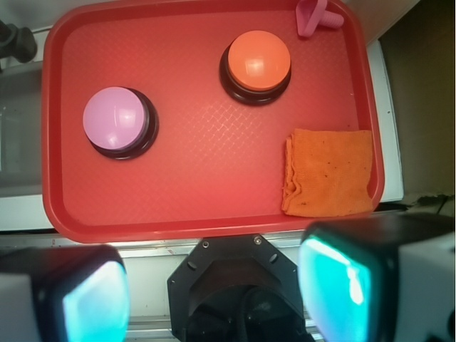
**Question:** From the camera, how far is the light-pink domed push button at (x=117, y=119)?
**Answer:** Approx. 10.0 in.

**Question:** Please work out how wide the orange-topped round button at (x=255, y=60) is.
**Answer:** Approx. 2.7 in.

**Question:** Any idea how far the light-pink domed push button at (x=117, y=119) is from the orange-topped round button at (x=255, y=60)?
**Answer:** Approx. 6.3 in.

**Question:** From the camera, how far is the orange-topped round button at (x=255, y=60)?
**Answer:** Approx. 9.7 in.

